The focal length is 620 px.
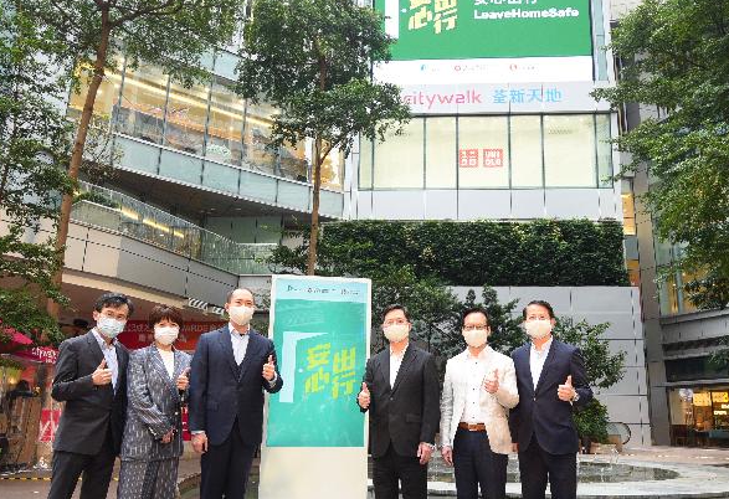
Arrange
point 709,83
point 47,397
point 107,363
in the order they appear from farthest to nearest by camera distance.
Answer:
point 709,83 > point 47,397 > point 107,363

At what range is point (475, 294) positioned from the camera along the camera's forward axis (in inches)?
756

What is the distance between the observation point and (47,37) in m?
12.6

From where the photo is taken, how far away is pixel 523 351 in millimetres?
4598

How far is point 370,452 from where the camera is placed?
4.56 meters

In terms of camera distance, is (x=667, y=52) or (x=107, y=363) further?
(x=667, y=52)

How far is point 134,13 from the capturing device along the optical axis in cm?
1356

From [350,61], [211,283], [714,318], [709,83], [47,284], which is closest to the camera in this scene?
[47,284]

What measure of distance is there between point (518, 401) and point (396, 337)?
98cm

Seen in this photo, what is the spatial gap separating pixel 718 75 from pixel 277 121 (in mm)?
11010

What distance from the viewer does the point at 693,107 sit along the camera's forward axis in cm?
1504

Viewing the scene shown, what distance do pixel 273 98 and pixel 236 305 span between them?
13.9 meters

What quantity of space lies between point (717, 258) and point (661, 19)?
235 inches

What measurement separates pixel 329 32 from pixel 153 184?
1040cm

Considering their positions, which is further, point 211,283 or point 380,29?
point 211,283

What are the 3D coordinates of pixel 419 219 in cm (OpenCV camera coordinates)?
(202, -112, 2307)

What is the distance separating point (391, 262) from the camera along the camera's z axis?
19373 millimetres

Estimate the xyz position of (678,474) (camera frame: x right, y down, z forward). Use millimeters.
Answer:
(4971, 3579, 9880)

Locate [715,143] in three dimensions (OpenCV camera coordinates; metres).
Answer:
(6.89, -2.07, 12.45)

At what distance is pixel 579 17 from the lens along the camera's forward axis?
24186 millimetres

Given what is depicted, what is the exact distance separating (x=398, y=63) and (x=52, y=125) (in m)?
15.4

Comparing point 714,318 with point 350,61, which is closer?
point 350,61

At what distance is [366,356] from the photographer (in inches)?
193
